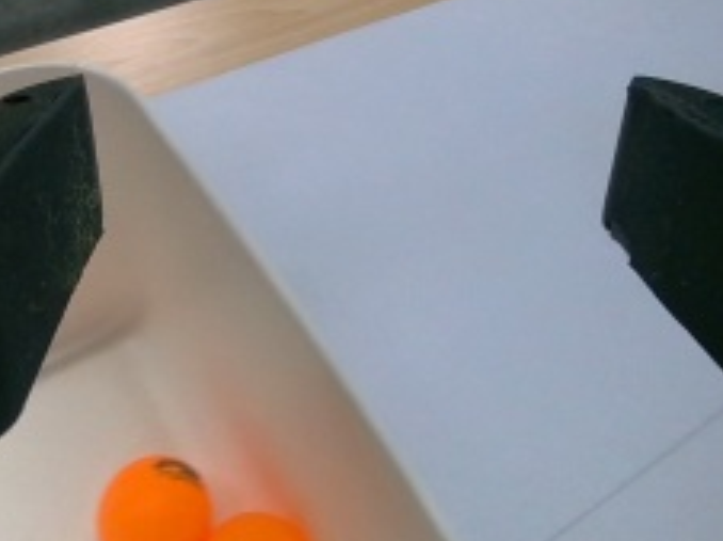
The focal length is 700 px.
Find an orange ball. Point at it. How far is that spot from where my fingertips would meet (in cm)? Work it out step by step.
Where the fingertips would meet: at (340, 149), depth ≈ 10.8 cm
Orange ball: at (158, 504), depth ≈ 25.0 cm
Forward = object depth − fingertip depth = 25.0 − 10.8 = 14.2 cm
Right of the fingertips ≈ -6.0 cm
Down from the fingertips ≈ 12.2 cm
Distance = √(forward² + right² + down²) = √(14.2² + (-6.0)² + 12.2²) = 19.7 cm
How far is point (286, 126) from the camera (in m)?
0.410
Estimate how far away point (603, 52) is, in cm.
47.7
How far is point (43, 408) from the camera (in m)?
0.293
